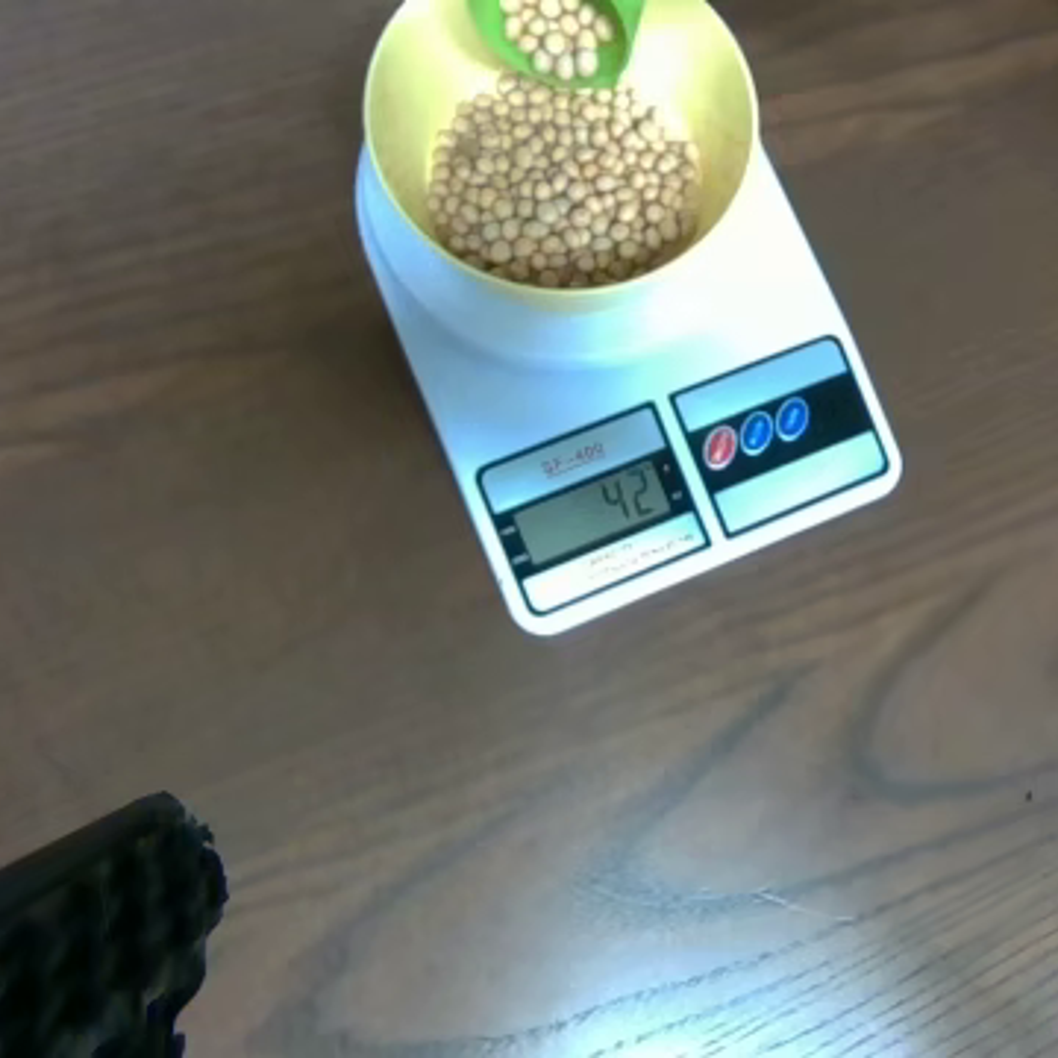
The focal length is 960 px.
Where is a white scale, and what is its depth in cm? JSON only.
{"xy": [659, 424], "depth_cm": 33.6}
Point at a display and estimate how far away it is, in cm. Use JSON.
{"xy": [601, 509], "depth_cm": 33.2}
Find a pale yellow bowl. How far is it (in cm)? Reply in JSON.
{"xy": [433, 63], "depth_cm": 30.5}
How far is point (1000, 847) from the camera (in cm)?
34.3
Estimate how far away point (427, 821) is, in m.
0.32
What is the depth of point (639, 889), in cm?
32.7
